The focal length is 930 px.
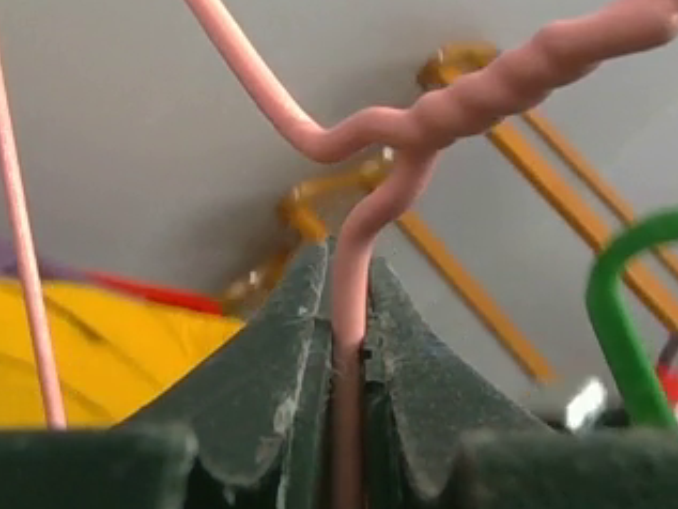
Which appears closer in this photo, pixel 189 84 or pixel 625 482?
pixel 625 482

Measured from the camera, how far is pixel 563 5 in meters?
0.695

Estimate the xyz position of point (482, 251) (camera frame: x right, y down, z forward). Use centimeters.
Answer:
(12.8, -0.4, 82.4)

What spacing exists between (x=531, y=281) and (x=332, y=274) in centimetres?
71.6

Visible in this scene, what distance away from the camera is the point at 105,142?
604mm

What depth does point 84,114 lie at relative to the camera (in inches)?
22.81

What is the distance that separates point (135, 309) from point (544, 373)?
0.324m

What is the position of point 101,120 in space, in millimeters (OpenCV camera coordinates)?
(-152, -86, 590)

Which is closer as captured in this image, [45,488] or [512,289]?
[45,488]

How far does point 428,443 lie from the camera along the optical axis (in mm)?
77

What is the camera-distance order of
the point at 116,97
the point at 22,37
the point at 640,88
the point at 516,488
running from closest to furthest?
the point at 516,488 < the point at 22,37 < the point at 116,97 < the point at 640,88

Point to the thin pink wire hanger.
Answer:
(433, 99)

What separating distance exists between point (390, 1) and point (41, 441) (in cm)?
61.2

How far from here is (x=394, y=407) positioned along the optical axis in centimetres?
8.7

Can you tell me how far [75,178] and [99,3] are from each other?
0.139m

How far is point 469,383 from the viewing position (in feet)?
0.308

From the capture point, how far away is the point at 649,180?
82.5 cm

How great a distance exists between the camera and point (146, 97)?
592 millimetres
